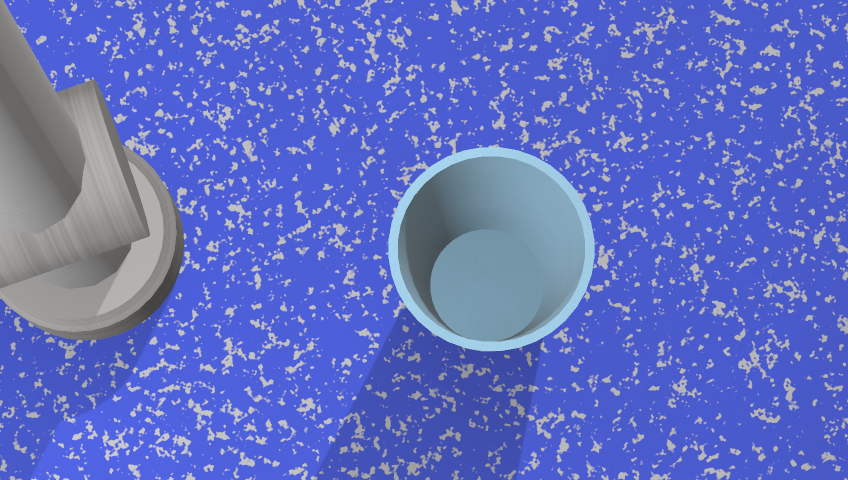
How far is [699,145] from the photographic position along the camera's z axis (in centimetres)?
93.8

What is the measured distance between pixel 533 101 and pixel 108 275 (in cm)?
16.6

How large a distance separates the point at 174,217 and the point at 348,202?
6.7cm

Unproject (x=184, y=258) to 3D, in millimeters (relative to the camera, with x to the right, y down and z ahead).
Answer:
(-85, 7, 934)

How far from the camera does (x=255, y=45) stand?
94.5 cm

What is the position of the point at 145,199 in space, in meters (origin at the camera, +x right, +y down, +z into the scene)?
(-0.096, -0.014, 0.902)

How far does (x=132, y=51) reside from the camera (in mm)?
945

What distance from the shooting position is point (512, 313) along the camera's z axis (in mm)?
926

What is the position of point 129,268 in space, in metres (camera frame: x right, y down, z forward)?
(-0.101, 0.010, 0.898)

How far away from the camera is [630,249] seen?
3.061 ft

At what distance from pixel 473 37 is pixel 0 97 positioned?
11.26 inches

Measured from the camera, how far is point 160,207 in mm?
901

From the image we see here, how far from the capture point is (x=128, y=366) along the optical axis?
928 mm

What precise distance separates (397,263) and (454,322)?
0.093 meters

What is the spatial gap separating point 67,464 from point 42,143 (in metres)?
0.214

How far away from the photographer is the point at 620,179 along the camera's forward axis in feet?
3.074

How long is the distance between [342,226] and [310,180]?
20 mm

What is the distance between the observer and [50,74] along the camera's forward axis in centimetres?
94.4
